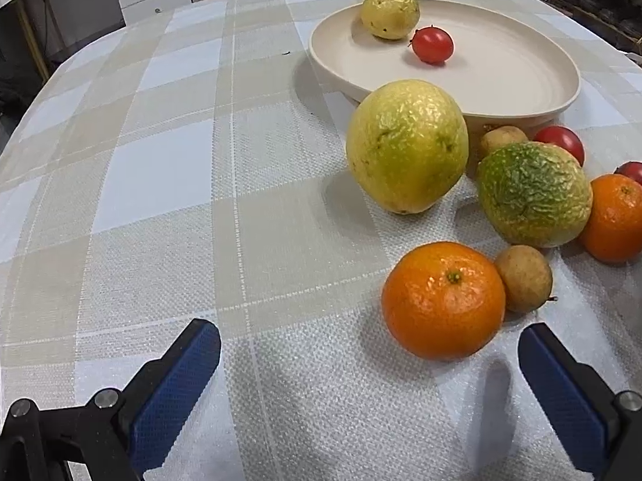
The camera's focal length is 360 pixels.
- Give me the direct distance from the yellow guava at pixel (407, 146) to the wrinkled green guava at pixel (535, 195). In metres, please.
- Around 0.052 m.
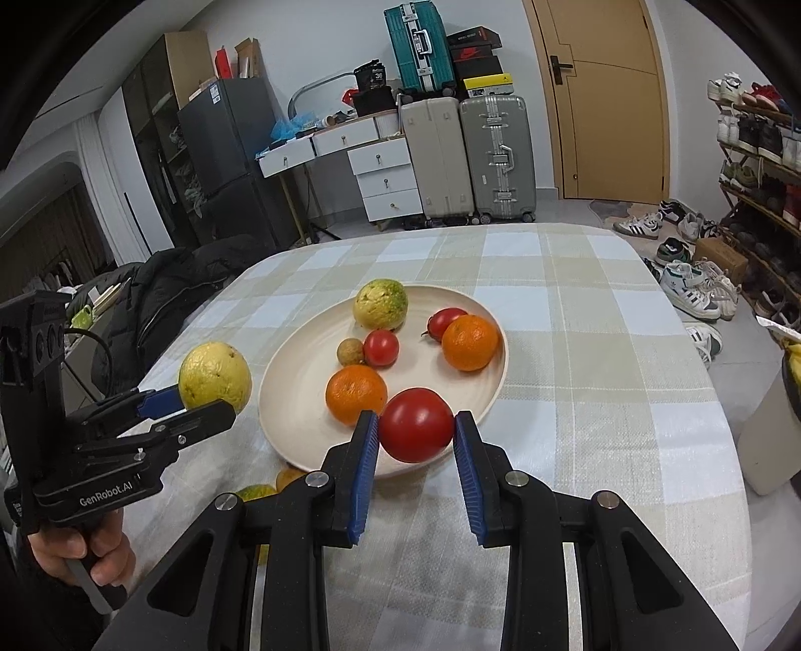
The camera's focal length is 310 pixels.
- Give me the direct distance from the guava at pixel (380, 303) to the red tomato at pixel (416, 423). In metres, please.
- Around 0.163 m.
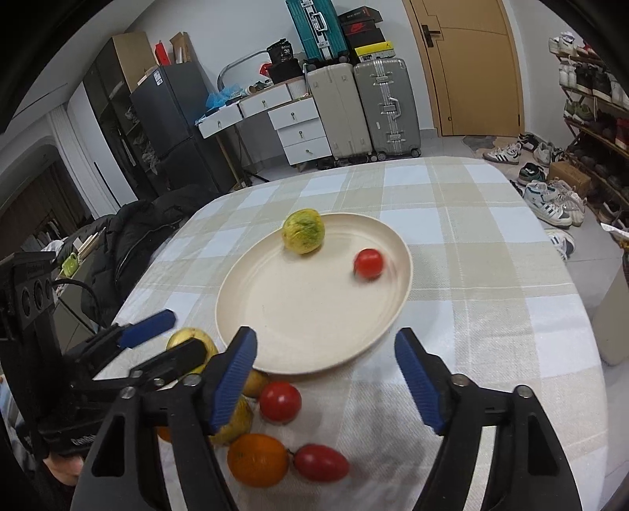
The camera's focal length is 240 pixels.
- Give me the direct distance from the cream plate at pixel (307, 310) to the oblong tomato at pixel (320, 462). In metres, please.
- Around 0.140 m.
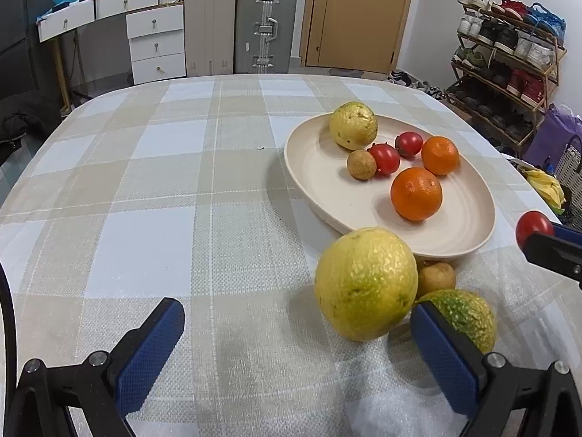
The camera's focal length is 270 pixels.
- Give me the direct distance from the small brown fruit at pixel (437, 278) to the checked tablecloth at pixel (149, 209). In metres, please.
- Around 0.209 m.
